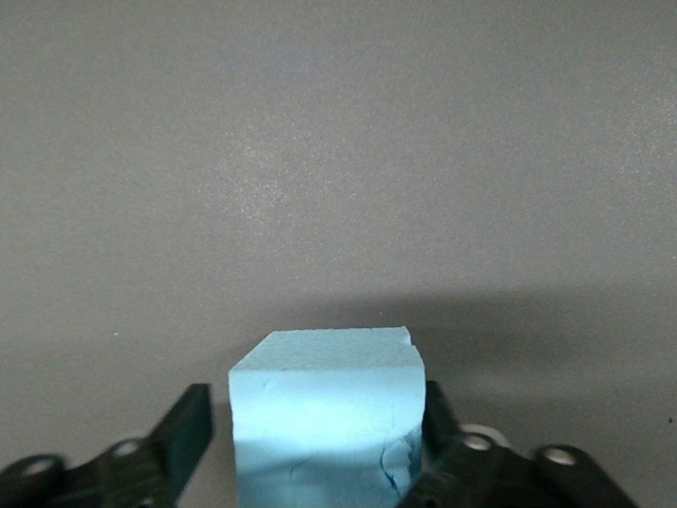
Input: camera to the blue block seen at <329, 418> distance pls
Answer in inches.
Output: 4.5 inches
Input: Need the left-right offset of the blue block seen at <329, 418> wrt the fingertips. Answer in inches.
Output: 0.3 inches right
